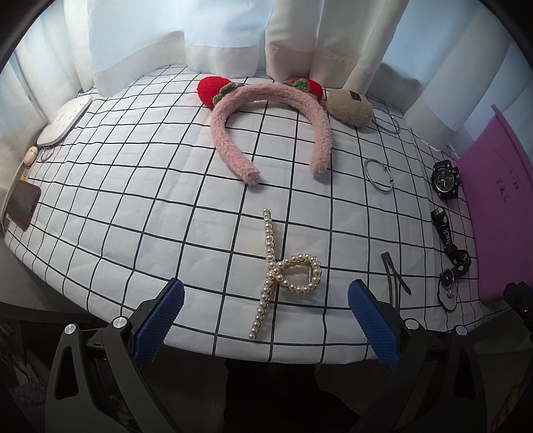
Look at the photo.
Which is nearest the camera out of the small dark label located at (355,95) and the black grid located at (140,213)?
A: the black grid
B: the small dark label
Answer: A
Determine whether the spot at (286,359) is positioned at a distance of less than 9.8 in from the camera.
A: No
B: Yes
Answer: B
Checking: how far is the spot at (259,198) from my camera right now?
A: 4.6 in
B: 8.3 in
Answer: B
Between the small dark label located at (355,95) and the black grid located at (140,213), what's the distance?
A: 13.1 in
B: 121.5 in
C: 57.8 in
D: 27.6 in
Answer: A
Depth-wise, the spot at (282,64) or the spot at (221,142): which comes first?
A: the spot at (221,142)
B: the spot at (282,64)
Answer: A
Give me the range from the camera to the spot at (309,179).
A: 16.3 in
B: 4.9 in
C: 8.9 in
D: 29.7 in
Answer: C
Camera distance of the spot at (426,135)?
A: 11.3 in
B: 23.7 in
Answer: A
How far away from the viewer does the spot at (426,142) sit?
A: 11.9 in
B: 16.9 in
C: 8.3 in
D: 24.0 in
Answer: A
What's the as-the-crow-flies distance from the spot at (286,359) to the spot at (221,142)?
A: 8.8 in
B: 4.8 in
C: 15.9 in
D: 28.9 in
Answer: A
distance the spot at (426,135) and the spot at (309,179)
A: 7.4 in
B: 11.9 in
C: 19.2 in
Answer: B
